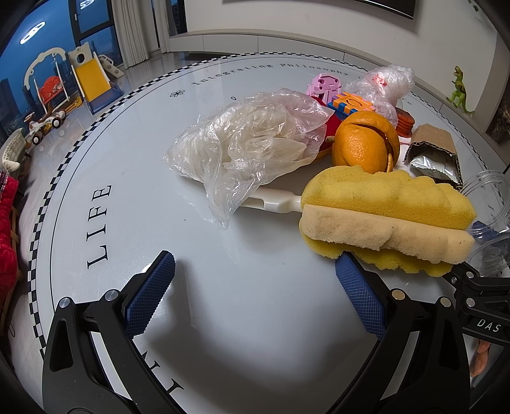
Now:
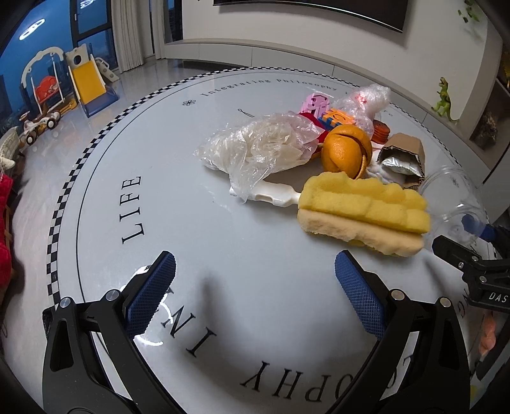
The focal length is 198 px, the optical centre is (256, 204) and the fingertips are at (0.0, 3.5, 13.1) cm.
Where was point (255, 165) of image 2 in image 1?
[234, 175]
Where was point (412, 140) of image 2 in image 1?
[443, 135]
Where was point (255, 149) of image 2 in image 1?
[234, 149]
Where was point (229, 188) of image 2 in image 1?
[207, 203]
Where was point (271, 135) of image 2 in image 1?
[257, 126]
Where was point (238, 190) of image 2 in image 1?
[215, 211]
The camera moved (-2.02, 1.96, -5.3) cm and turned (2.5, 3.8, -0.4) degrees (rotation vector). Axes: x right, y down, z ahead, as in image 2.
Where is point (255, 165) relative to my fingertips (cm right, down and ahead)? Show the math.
In image 1: (234, 175)
Lens distortion: small
With the camera's turn undone = (234, 175) rotated by (-2.5, -3.8, 0.4) degrees = (221, 183)
Shift in x = 221 - 255 = -34 px
Pixels from centre = 221 - 256 = -35 px
Depth = (focal length * move right - pixels from centre * move ahead) / shift = (198 * (-2.02) - (-35) * (-5.3)) / (-34) = (-399.96 - 185.5) / (-34) = -585.46 / (-34) = 17.2 cm
Right of the camera = (x - centre x) * depth / focal length = (255 - 256) * 17.2 / 198 = -0.1 cm
Down from the camera = (y - centre y) * depth / focal length = (165 - 204) * 17.2 / 198 = -3.4 cm
Offset = (right, down, depth) - fingertips = (-0.1, -3.4, 17.2) - (0.0, 3.5, 13.1) = (-0.1, -6.9, 4.1) cm
If I closed now, would that point be between the fingertips? no
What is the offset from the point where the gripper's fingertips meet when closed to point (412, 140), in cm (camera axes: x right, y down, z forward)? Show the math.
In image 1: (443, 135)
Lens distortion: too large to triangulate
Depth by eye: about 20.5 cm
Right of the camera: about 22.4 cm
Down from the camera: about -9.1 cm
Offset = (right, down, depth) - fingertips = (22.4, -9.1, 20.5) - (0.0, 3.5, 13.1) = (22.4, -12.6, 7.4) cm
If I closed now, would that point be between the fingertips? no
